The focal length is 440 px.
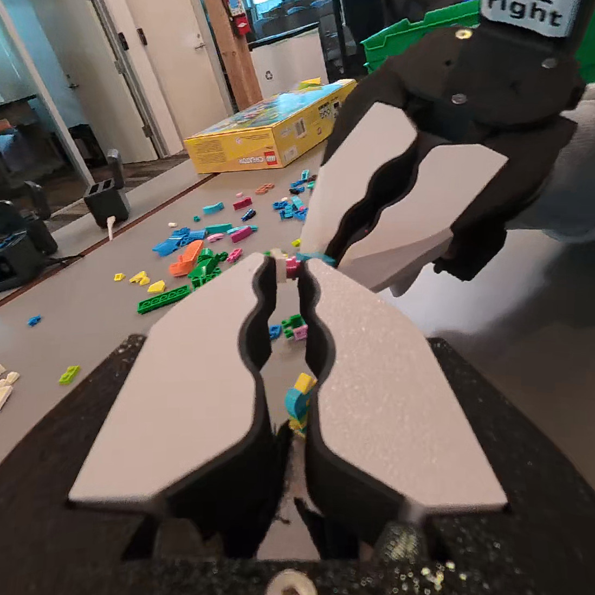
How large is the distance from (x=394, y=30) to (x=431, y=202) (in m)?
0.617

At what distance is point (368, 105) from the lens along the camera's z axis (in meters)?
0.194

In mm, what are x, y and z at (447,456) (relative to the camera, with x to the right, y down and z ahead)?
(24, 25, 71)

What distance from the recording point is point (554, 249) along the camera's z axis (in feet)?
1.004

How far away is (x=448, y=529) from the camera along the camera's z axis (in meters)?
0.061

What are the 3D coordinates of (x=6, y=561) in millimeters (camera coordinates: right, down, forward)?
(-38, 34, 55)

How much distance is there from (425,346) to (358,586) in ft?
0.171

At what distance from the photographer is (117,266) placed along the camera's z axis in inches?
19.17

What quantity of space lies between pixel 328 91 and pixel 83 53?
15.253ft

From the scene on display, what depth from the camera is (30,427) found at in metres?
0.288

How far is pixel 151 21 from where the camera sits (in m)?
4.366

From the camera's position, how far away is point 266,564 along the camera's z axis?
2.07 inches

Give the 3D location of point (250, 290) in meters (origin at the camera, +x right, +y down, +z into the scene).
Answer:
(-0.012, -0.002, 0.108)

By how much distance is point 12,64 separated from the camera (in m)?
3.515

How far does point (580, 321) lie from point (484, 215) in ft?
0.413

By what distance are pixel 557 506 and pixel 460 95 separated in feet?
0.558

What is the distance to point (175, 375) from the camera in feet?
0.275
